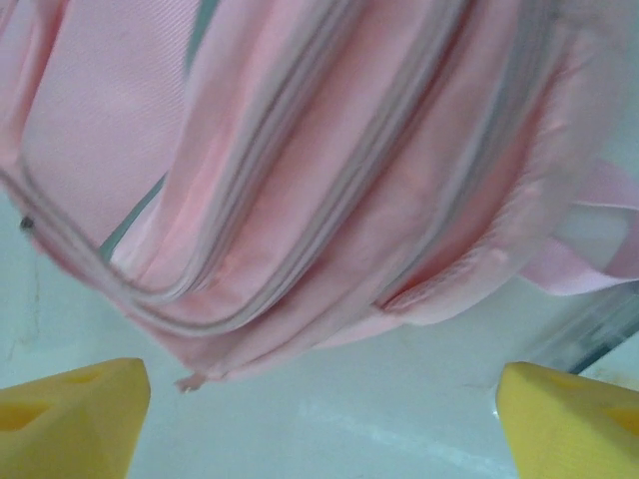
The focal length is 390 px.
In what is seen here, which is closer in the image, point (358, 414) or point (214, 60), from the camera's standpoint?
point (214, 60)

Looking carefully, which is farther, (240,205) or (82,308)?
(82,308)

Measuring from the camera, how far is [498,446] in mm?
199

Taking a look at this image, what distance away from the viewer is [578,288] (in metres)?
0.17

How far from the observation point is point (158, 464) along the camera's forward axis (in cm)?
32.2

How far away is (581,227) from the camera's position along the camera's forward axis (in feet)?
0.59

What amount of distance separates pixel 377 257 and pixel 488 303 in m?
0.08

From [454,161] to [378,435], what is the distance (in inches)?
6.64

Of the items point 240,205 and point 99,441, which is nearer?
point 99,441

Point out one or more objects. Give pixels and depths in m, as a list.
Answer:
- pink strap [599, 230]: 0.172 m

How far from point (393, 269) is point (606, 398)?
9.1 centimetres

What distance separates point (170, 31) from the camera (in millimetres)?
180

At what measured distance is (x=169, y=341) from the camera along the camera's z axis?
200 millimetres

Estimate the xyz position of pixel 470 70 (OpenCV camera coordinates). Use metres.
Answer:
(0.055, -0.060, 0.139)

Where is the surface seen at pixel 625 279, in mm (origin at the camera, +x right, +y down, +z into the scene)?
(131, 17, 165)

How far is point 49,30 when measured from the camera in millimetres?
205

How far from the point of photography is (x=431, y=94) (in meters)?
0.14

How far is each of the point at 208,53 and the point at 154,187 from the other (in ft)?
0.22
